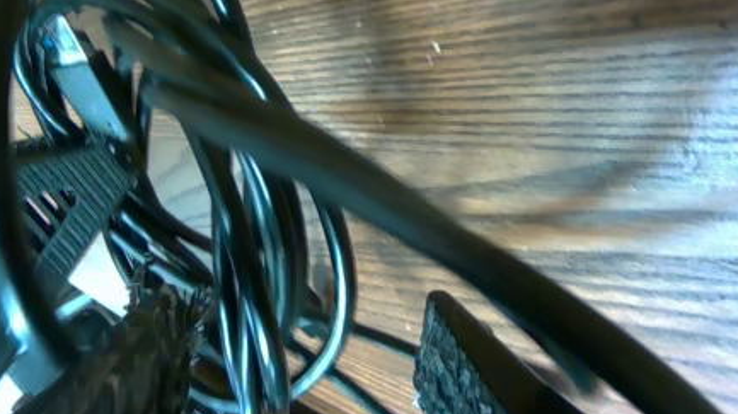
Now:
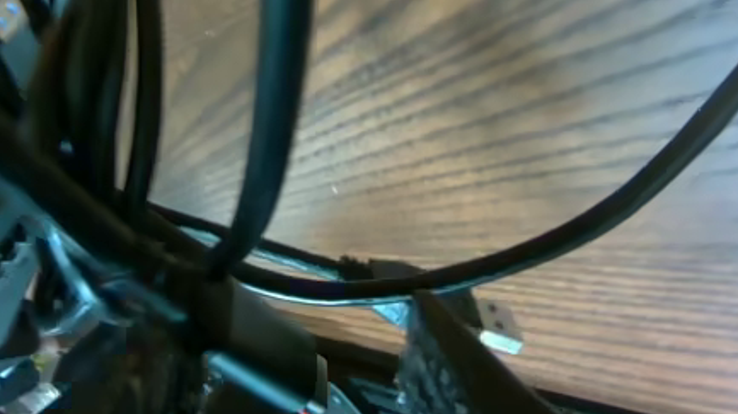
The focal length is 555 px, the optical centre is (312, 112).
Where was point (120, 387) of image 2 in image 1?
on the gripper
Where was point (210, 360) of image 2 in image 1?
on the gripper
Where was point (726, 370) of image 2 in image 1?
out of view
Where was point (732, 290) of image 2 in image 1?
out of view
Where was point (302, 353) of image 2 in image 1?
on the gripper
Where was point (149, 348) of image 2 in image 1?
on the gripper
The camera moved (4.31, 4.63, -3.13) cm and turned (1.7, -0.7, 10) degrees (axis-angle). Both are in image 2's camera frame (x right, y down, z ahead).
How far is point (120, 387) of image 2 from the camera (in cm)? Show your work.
Same point in image 1: it moves with the camera, so can't triangulate
Estimated depth ≈ 6.0 cm
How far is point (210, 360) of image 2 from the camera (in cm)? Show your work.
Same point in image 1: it moves with the camera, so can't triangulate
Estimated depth ≈ 9.1 cm
